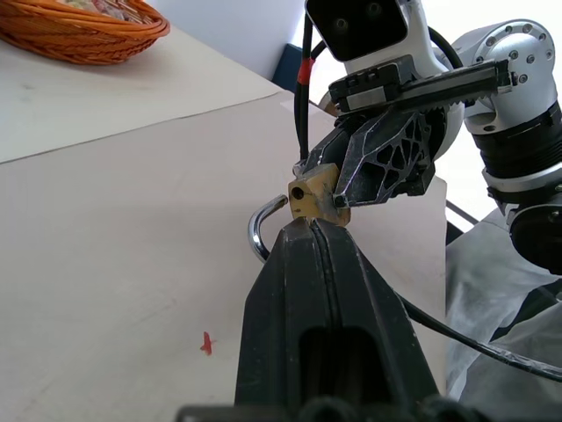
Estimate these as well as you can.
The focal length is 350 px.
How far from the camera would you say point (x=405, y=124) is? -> 14.2 centimeters
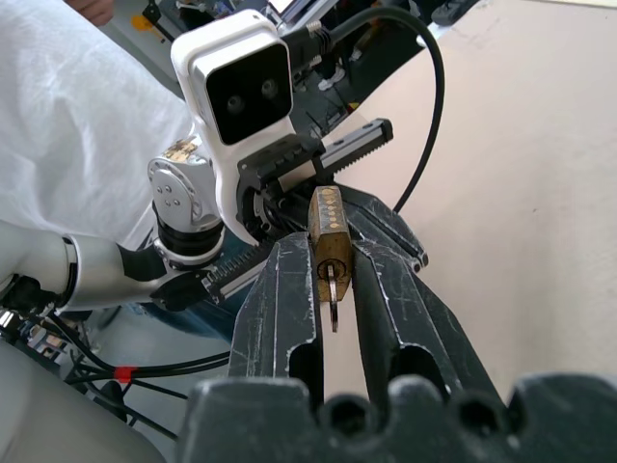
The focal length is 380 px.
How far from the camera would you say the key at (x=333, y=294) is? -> 10.2 centimeters
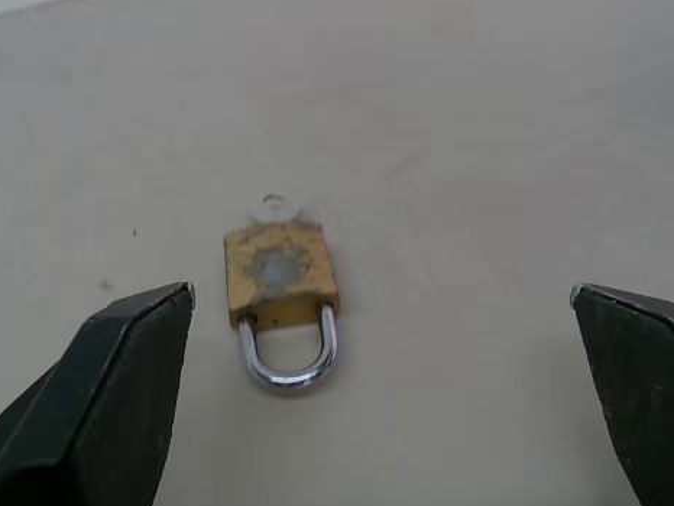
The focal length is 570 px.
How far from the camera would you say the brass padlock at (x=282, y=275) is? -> 12.0 centimeters
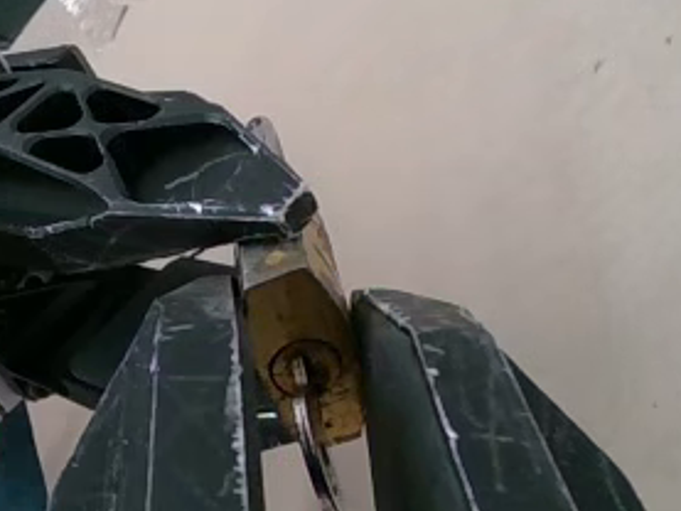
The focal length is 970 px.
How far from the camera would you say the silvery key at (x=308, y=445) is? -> 10.8 centimeters
